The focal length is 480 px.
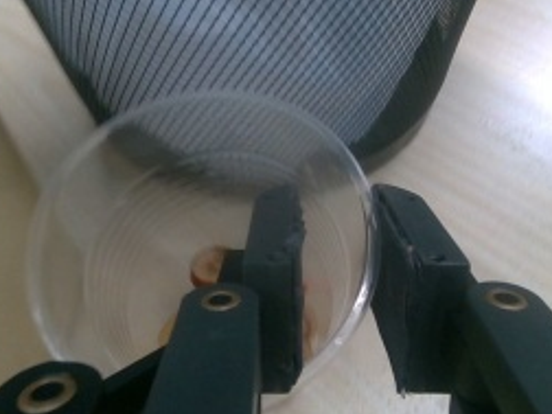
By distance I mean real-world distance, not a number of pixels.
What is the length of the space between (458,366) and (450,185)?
0.155m

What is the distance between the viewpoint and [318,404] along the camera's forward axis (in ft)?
0.548

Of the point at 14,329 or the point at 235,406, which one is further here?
the point at 14,329

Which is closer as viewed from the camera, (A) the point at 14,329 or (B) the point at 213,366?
(B) the point at 213,366

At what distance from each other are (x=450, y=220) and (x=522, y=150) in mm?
58

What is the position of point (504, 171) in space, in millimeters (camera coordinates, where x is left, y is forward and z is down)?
(-107, 219, -17)

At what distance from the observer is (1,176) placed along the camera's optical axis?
132 mm

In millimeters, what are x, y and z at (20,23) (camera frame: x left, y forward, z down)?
(155, 289, -112)

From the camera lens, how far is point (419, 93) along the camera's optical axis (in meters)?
0.207

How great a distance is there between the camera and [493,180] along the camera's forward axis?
216mm

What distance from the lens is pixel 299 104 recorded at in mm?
173

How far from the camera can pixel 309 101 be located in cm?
17.4

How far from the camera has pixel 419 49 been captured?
179 mm

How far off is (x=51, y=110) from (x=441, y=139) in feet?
0.653

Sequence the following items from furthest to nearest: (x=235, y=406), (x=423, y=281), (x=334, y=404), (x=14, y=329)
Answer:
(x=334, y=404) → (x=14, y=329) → (x=423, y=281) → (x=235, y=406)

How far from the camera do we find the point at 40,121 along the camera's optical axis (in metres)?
0.244

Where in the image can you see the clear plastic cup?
[156, 224]

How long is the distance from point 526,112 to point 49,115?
9.67 inches
